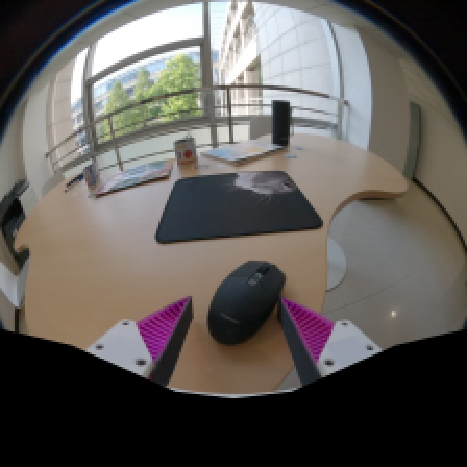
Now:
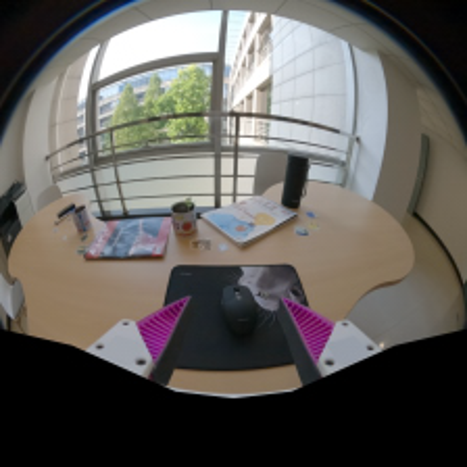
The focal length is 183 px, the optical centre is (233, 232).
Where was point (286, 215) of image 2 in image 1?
[276, 147]
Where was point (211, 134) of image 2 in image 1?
[205, 107]
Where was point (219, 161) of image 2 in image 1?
[215, 130]
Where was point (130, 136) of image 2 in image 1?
[127, 119]
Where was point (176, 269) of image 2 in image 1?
[179, 181]
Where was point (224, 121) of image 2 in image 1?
[216, 95]
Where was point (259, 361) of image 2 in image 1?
[258, 227]
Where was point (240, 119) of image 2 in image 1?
[232, 91]
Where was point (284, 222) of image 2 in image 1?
[275, 150]
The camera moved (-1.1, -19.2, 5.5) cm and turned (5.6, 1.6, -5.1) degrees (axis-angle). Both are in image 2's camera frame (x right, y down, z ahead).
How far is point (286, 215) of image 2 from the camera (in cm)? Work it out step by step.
Match in image 1: (276, 147)
Lens distortion: too large to triangulate
Depth by eye ≈ 62.3 cm
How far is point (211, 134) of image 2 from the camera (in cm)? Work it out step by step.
Match in image 1: (205, 107)
Lens distortion: too large to triangulate
Depth by eye ≈ 158.1 cm
